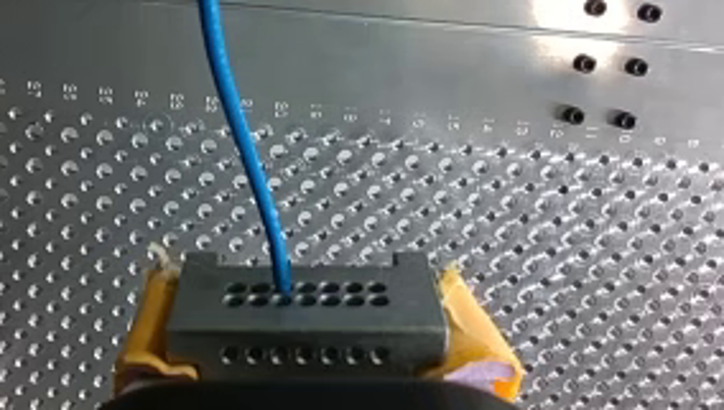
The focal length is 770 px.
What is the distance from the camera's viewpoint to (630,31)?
44.0cm

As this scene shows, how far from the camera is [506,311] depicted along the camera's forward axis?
493 millimetres

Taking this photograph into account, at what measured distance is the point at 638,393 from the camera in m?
0.52

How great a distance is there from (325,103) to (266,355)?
0.34 meters

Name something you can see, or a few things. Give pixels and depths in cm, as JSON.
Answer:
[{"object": "connector", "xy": [307, 304], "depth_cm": 11.3}]

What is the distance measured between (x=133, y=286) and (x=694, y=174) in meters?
0.34

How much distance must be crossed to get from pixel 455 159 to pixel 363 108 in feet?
0.20

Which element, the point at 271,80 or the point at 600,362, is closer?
the point at 271,80

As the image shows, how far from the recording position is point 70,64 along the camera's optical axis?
0.41 meters

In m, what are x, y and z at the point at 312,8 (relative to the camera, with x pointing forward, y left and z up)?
(0.418, 0.027, 0.108)

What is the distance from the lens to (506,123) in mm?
450

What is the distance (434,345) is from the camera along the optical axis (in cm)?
10.9

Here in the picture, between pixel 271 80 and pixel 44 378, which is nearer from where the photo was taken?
pixel 271 80

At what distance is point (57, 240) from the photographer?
447 millimetres

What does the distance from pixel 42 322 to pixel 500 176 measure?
0.29 meters

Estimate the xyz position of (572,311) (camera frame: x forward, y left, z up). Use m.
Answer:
(0.497, -0.131, -0.067)

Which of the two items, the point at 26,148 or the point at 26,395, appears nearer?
the point at 26,148

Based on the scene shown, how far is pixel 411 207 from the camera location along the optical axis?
18.17 inches
